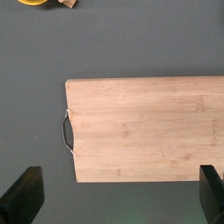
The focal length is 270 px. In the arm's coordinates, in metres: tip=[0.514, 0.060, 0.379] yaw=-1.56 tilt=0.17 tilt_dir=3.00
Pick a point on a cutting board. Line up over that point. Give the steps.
Cutting board: at (147, 128)
Spot straight below the gripper: (138, 63)
Gap right in the picture ≈ 0.017 m
Gap up in the picture ≈ -0.136 m
Picture right, in the arm's axes = (cos(yaw), sin(yaw)) = (cos(-1.56), sin(-1.56)) = (0.011, -1.000)
Picture up, in the arm's axes = (-sin(yaw), cos(yaw)) = (1.000, 0.011)
Move = gap right × picture right + gap up × picture up = 0.017 × (0.011, -1.000) + (-0.136) × (1.000, 0.011) = (-0.136, -0.018) m
Target = tip + move = (0.514, 0.060) + (-0.136, -0.018) = (0.378, 0.042) m
Length of the move = √((-0.136)² + (-0.018)²) = 0.137 m
Lined up already (within 0.02 m)? 0.137 ≥ 0.02, so no
